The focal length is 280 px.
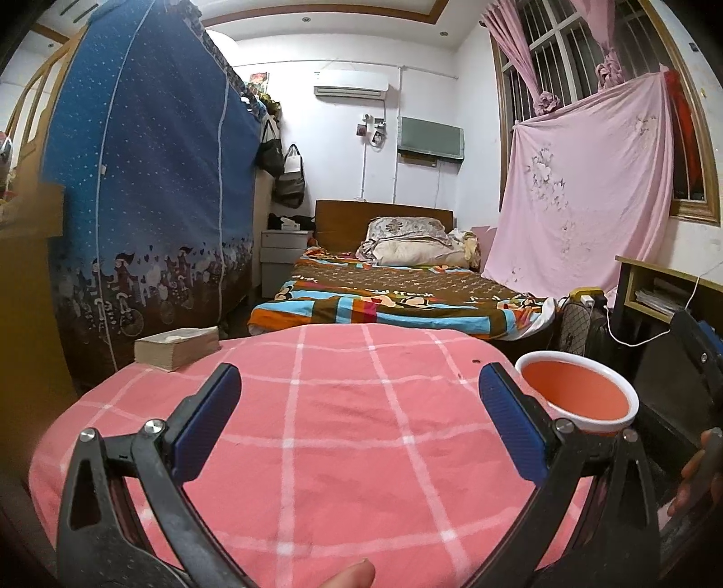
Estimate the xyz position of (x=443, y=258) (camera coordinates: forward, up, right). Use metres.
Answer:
(2.262, 0.251, 0.728)

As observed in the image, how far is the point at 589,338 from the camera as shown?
0.724 metres

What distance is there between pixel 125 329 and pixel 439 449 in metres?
0.892

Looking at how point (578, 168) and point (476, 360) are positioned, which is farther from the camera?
point (578, 168)

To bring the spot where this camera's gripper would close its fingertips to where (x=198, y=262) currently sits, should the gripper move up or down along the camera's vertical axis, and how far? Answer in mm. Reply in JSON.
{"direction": "up", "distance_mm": 151}

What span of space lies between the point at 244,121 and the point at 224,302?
115.2 centimetres

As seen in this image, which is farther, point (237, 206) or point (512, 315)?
point (237, 206)

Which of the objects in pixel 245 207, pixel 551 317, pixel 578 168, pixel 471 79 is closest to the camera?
pixel 551 317

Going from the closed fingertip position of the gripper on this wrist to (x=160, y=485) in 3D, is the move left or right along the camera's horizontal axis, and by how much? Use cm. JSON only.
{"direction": "left", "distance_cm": 4.5}

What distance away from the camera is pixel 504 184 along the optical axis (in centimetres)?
185.7

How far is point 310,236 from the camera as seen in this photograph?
2.441 metres

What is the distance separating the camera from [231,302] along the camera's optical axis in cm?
152.1

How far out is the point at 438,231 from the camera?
2.339 metres

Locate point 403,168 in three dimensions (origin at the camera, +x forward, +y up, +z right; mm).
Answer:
(2716, 1268, 496)

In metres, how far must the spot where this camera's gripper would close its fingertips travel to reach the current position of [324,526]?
0.126

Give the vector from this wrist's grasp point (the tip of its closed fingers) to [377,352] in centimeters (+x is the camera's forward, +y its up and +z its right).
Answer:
(27.0, -5.9, 3.2)

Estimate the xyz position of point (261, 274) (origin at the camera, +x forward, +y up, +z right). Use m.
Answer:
(2.339, 0.123, -0.835)

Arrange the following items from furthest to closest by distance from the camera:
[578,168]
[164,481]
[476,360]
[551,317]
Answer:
[578,168]
[551,317]
[476,360]
[164,481]

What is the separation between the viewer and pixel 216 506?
13.2 cm

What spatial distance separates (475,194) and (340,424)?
2.663 metres

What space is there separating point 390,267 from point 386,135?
1.551m

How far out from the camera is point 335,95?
245.7cm

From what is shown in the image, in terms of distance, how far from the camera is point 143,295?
0.715 meters

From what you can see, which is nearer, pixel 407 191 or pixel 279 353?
pixel 279 353

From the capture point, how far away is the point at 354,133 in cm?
260.5

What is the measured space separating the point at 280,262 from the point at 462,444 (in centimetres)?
228.9

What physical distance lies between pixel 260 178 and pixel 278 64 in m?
1.672
